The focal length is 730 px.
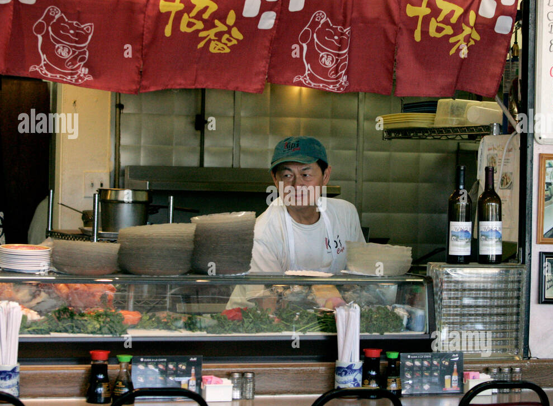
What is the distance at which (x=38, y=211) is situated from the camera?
731 centimetres

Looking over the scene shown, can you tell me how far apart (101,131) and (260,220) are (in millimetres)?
3011

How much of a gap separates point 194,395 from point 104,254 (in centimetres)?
99

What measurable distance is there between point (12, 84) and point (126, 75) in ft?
13.4

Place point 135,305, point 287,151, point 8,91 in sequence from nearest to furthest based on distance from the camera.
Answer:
1. point 135,305
2. point 287,151
3. point 8,91

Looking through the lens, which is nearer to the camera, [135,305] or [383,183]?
[135,305]

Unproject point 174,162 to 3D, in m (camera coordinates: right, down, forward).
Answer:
(-1.03, -0.41, 7.38)

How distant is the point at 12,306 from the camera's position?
2.98 m

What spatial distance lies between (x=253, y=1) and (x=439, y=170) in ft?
15.1

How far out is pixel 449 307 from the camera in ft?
11.6

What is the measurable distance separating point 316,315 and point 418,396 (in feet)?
1.96

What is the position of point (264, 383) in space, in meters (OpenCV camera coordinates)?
(-0.05, 0.82, 3.28)

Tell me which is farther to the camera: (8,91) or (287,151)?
(8,91)

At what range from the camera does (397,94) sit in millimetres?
3712

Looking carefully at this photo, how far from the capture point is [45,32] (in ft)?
11.4

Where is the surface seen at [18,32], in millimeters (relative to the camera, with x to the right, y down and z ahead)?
(-1207, -798, 3466)

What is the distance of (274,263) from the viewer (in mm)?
4583

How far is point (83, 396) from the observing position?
10.2ft

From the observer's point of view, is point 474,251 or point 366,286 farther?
point 474,251

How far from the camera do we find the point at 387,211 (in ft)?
25.3

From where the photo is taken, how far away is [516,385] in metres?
2.81

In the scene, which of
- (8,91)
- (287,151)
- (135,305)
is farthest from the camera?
(8,91)

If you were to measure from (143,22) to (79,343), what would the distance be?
61.1 inches
